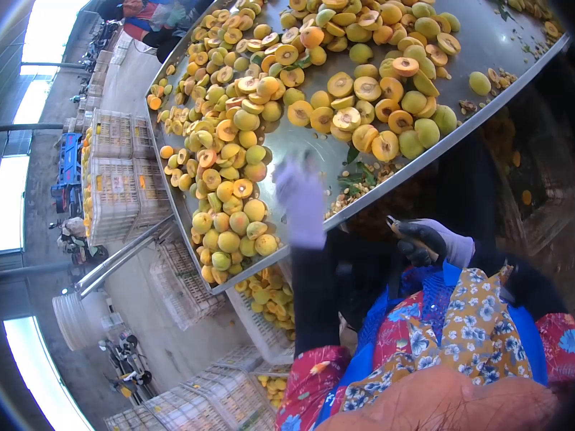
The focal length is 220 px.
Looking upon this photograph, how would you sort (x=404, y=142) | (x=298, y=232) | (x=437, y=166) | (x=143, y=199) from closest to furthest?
(x=298, y=232), (x=404, y=142), (x=437, y=166), (x=143, y=199)

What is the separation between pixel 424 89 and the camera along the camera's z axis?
1.082ft

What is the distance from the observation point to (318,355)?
28.8 cm

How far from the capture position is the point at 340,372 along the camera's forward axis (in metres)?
0.273

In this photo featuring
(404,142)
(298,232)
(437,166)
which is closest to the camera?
(298,232)

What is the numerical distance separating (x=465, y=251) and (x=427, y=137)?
22.8 centimetres

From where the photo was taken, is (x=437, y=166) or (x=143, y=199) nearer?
(x=437, y=166)

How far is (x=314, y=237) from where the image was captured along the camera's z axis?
0.341m

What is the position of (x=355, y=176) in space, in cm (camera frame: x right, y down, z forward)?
(15.2, -8.7, 47.4)

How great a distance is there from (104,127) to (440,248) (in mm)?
1549

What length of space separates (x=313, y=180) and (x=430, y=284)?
9.45 inches

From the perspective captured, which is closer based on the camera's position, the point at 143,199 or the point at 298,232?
the point at 298,232

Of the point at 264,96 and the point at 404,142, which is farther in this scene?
the point at 264,96

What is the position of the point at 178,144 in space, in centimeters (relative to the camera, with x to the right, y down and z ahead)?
(-46.8, -30.6, 83.1)

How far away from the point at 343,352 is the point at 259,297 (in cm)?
64.4

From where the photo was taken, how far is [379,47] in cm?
39.8

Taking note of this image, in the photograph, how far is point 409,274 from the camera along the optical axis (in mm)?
416

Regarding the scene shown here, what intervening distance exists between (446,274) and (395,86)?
363 mm

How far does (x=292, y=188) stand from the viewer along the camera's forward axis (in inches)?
13.64

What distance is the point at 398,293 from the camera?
406 millimetres

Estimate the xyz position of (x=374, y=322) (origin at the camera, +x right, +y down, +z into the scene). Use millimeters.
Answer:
(131, 161, 285)

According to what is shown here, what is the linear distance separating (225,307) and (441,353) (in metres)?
1.421

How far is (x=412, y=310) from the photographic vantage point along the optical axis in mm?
274
